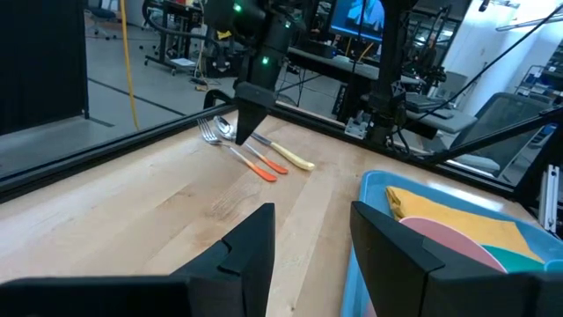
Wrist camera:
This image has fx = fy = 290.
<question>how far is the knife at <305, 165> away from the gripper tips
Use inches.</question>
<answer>16.7</answer>
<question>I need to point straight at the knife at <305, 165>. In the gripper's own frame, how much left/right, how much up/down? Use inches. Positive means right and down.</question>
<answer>1.1, 5.3</answer>
